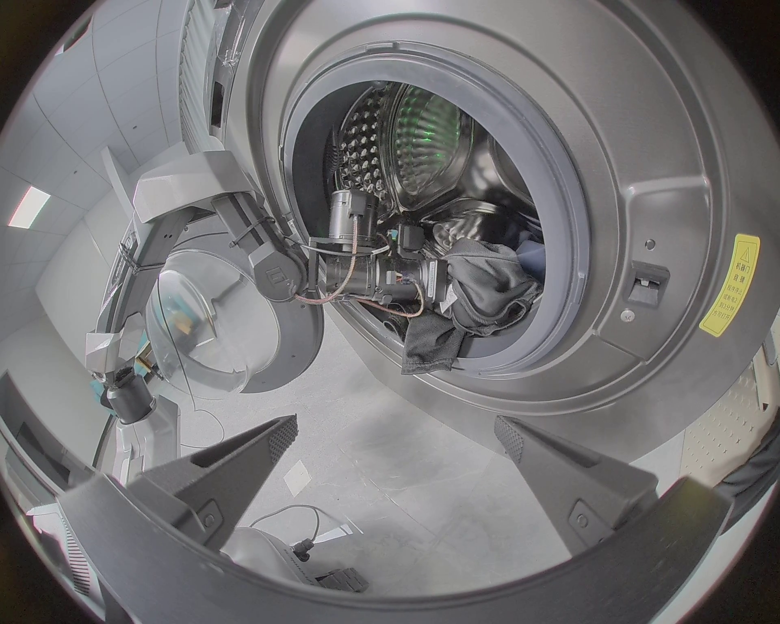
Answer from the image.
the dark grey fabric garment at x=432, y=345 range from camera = 25.8 cm
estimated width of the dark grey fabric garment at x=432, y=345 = 6.8 cm
